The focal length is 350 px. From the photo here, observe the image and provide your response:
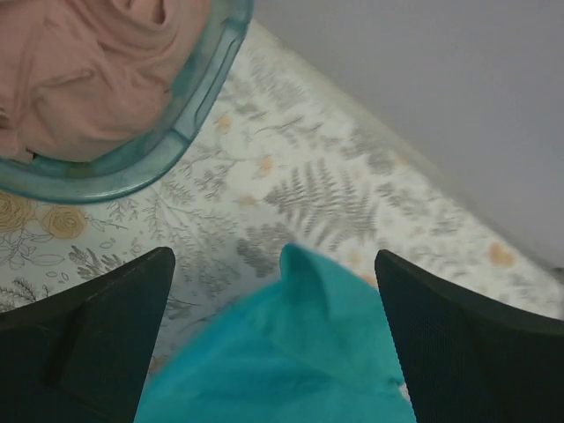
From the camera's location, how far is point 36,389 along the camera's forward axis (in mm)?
67

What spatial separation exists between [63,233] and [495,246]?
23.80 inches

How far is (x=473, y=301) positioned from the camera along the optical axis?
0.088m

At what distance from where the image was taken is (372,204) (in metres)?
0.426

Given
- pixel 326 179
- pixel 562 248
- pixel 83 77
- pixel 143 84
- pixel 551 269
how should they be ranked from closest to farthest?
pixel 83 77
pixel 143 84
pixel 326 179
pixel 562 248
pixel 551 269

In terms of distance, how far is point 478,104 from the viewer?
1.164 ft

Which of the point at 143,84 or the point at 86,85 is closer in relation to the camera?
the point at 86,85

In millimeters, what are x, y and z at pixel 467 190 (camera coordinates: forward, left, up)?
(510, -286, 36)

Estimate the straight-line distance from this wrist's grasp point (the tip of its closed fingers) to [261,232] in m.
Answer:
0.197

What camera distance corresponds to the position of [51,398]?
0.072 metres

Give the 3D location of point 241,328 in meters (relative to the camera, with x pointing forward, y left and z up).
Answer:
(0.307, 0.029, -0.101)

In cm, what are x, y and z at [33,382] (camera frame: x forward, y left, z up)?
(6.6, 4.7, -3.2)

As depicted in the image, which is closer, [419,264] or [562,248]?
[419,264]

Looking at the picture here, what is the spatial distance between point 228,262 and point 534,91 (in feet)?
1.069

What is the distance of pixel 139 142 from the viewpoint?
0.277 metres

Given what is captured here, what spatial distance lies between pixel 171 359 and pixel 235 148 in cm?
19.9

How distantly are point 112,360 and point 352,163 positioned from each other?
36.2 centimetres

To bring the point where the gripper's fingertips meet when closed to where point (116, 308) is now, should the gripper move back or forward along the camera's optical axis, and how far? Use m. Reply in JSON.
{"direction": "back", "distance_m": 0.050}

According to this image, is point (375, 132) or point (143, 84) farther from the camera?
point (375, 132)

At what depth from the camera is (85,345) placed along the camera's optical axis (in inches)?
3.27

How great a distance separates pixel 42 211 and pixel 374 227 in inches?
13.48

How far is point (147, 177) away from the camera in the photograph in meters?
0.295

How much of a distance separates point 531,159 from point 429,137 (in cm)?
11.6

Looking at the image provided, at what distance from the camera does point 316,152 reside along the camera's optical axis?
38.8 centimetres

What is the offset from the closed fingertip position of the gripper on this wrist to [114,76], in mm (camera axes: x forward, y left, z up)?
(70, 102, 107)

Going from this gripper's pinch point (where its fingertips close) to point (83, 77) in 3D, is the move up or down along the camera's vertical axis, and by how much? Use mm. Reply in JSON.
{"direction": "up", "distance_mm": 102}

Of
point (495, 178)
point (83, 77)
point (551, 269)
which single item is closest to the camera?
point (83, 77)
